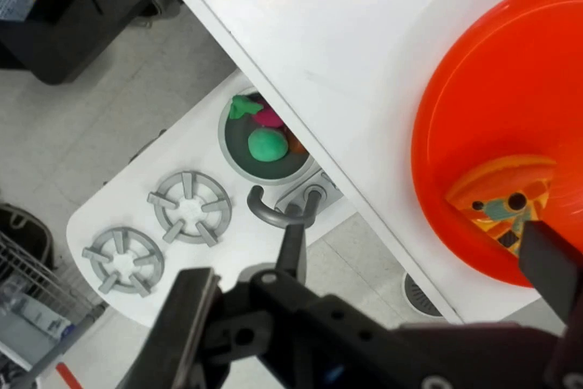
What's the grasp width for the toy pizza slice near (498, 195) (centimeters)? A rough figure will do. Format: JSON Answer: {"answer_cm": 5}
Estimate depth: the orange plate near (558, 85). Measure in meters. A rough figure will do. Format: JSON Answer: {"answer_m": 0.23}
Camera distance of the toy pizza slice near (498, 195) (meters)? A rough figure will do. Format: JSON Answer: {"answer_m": 0.24}
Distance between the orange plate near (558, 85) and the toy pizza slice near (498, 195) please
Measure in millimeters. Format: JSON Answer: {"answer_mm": 73}
